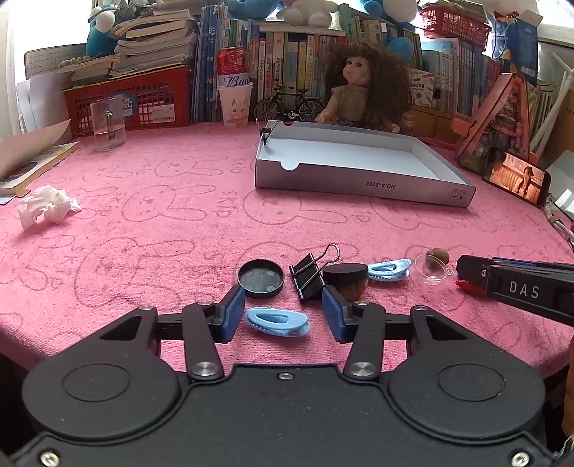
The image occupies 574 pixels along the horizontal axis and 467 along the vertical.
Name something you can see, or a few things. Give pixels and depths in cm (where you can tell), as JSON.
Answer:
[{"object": "crumpled tissue", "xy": [47, 208]}, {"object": "nut", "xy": [346, 278], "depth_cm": 17.4}, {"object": "light blue hair clip", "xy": [278, 322], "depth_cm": 15.3}, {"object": "black binder clip", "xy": [310, 275], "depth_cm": 18.1}, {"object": "black round lid", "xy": [261, 278], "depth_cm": 19.1}, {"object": "glass", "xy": [108, 124]}]

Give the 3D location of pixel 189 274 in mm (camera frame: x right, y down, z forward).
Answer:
(-73, 37, 191)

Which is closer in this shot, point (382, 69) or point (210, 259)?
point (210, 259)

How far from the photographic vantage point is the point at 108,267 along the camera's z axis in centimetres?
18.6

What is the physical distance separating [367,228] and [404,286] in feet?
0.26

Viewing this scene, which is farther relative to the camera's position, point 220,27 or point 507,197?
point 220,27

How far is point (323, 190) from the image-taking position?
310mm

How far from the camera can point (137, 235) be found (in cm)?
22.4

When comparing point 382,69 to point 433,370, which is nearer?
point 433,370

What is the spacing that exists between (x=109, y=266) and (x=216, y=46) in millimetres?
542

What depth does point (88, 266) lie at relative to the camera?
18.3 cm

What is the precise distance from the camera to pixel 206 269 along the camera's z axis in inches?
7.76

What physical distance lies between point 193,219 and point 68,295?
141 millimetres

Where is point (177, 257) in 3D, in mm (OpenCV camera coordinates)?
(-88, 25, 205)

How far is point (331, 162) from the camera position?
1.307 ft

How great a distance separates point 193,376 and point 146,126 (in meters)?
0.67

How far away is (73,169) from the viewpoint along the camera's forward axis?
0.36 meters

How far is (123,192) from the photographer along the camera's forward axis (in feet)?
0.95
